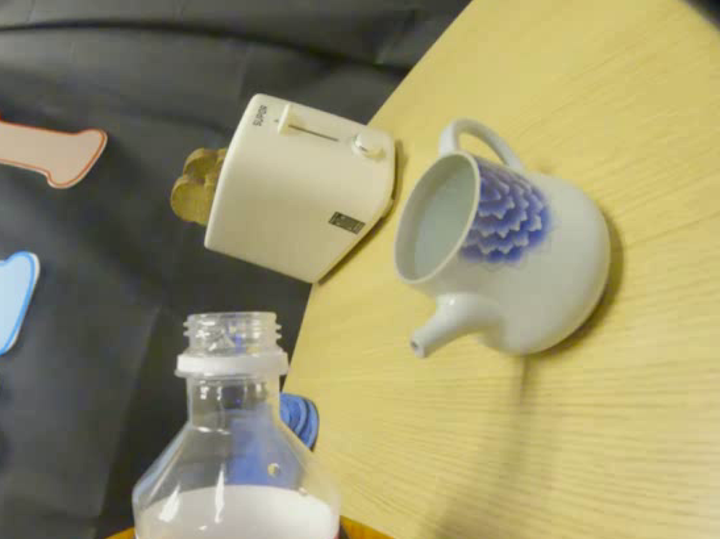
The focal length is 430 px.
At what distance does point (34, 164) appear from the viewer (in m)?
0.516

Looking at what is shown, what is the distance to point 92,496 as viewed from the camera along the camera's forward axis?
1.229 ft

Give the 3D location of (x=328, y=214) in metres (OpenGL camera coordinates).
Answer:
(-0.029, 0.060, -0.407)

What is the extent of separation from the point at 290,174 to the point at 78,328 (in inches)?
14.13

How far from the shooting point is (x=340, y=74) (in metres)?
0.723

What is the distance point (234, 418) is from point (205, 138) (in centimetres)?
66.4

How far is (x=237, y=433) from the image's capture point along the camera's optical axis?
0.328 ft

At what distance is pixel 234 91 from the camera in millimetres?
689

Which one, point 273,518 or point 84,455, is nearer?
point 273,518

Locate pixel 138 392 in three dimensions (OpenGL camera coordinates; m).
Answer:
(-0.276, -0.174, -0.454)

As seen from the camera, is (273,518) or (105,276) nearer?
(273,518)

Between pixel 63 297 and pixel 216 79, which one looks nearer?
pixel 63 297

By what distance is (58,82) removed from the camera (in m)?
0.596

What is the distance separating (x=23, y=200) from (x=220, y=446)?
634 millimetres

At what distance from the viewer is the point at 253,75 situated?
27.44 inches

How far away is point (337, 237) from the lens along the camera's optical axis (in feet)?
1.444

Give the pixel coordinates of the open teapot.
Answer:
(502, 258)

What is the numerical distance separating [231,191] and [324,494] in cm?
34.7
